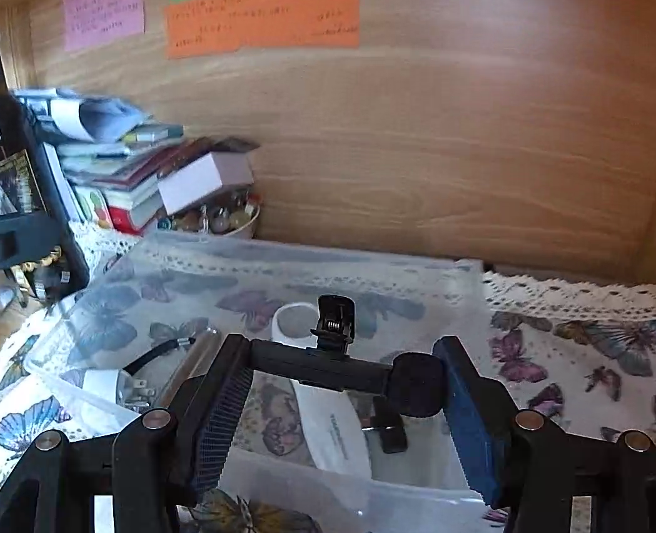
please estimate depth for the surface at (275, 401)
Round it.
Approx. 25 cm.

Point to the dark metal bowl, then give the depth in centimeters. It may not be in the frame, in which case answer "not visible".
not visible

